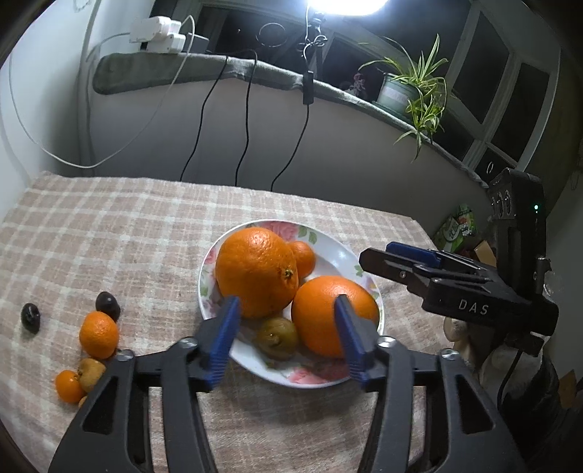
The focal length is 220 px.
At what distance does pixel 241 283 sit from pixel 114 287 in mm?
130

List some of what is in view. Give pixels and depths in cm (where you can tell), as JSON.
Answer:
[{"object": "potted plant", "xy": [400, 91], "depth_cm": 42.1}, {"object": "power strip", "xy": [157, 35]}, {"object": "yellowish fruit", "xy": [91, 373]}, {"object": "brownish-green fruit", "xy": [276, 338], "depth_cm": 14.8}, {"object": "small mandarin", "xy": [304, 258], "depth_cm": 21.8}, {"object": "floral white plate", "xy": [338, 250], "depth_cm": 25.6}]

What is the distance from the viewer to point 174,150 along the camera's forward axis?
1.267 feet

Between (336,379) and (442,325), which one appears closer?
(336,379)

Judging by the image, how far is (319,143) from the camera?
0.440 metres

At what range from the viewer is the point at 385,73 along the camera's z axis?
0.444 metres

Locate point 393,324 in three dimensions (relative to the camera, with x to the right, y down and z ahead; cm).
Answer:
(12.8, 10.0, 23.4)

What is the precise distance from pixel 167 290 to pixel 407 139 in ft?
1.906

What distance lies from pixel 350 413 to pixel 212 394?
0.379 feet

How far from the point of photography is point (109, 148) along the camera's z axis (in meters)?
0.340

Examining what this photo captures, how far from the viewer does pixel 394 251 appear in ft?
0.694

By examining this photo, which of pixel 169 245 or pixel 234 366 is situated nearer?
pixel 234 366

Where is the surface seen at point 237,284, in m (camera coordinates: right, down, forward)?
(-0.035, 0.030, 0.153)

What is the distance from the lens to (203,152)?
405 mm

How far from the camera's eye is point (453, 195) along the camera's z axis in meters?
0.629

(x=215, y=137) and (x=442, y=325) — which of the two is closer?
(x=442, y=325)

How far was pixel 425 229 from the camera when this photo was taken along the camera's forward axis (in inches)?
28.73

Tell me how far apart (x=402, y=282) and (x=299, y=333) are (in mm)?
85
